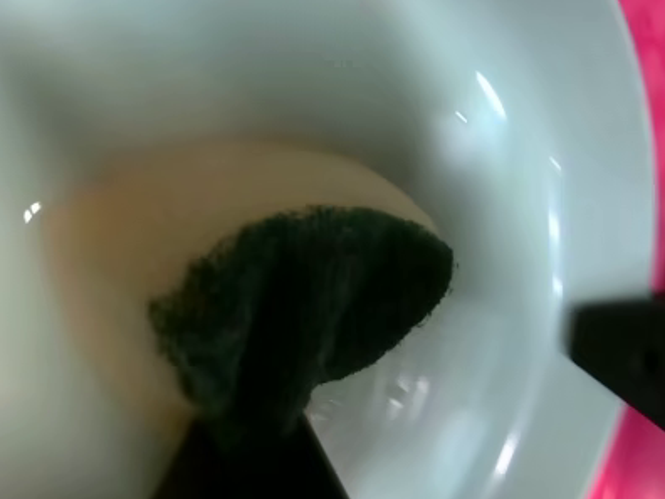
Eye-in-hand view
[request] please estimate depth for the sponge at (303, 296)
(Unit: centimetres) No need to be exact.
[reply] around 8cm
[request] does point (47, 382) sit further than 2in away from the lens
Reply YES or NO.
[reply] YES
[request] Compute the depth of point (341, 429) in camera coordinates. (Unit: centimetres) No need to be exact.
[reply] around 12cm
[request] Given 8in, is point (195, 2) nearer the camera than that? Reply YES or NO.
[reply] YES
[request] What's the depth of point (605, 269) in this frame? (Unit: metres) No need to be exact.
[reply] around 0.15m
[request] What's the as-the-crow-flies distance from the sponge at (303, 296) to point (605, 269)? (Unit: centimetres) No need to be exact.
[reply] around 11cm
